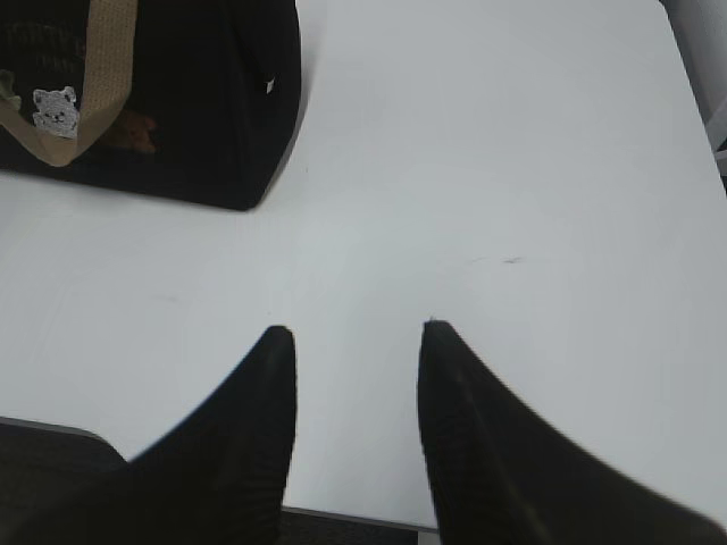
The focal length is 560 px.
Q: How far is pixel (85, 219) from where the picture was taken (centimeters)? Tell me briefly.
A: Around 39.1 cm.
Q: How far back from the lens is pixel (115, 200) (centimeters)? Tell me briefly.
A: About 40.2 cm from the camera.
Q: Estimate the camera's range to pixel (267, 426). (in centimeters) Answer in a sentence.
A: Its depth is about 8.6 cm.
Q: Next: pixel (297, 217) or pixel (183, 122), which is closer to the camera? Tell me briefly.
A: pixel (183, 122)
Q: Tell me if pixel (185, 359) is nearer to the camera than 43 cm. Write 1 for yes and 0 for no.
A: 1
